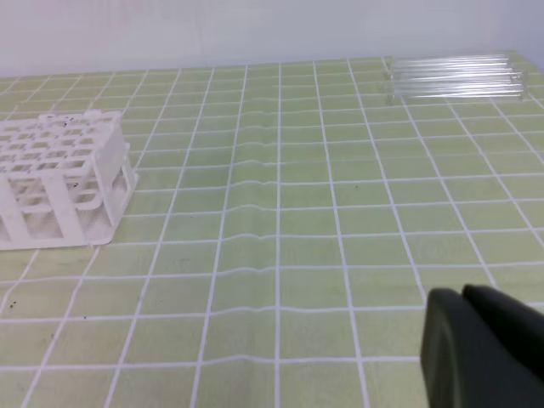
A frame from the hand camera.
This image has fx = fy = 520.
How far back from the lens is the holder near (60, 178)?
(a) 0.36 m
(b) 0.25 m
(c) 0.52 m
(d) 0.75 m
a
How far back from the lens is the spot at pixel (76, 341)?
(a) 0.52 m
(b) 0.32 m
(c) 0.86 m
b
How far back from the lens is the spot at pixel (188, 356)?
(a) 0.30 m
(b) 0.14 m
a
How far back from the lens is the spot at pixel (116, 261)?
(a) 0.24 m
(b) 0.09 m
(c) 0.38 m
(d) 0.15 m
c
How far back from the lens is the spot at pixel (109, 38)?
(a) 2.25 m
(b) 0.73 m
(c) 1.29 m
b
How far back from the lens is the spot at pixel (14, 206)?
(a) 0.61 m
(b) 0.38 m
(c) 0.99 m
(d) 1.62 m
b
Guess how far the spot at pixel (267, 58) is from the lens.
(a) 1.13 m
(b) 0.72 m
b
From the camera, how far is the spot at pixel (339, 333)?
(a) 0.16 m
(b) 0.58 m
(c) 0.31 m
(d) 0.09 m
c
